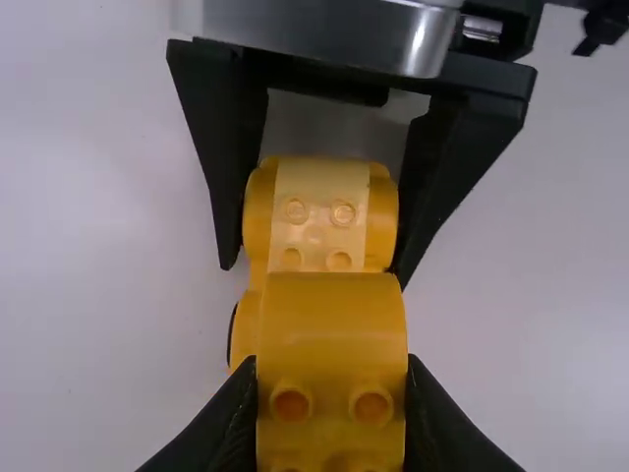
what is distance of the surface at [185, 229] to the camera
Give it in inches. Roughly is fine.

Approx. 7 in.

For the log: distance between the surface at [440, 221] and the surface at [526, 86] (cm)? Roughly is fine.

Approx. 5 cm.

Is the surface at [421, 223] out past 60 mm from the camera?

Yes.

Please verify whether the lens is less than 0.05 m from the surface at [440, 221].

No.

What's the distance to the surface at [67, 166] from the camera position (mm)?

Approx. 171 mm.

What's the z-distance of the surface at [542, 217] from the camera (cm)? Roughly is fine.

Approx. 18 cm.

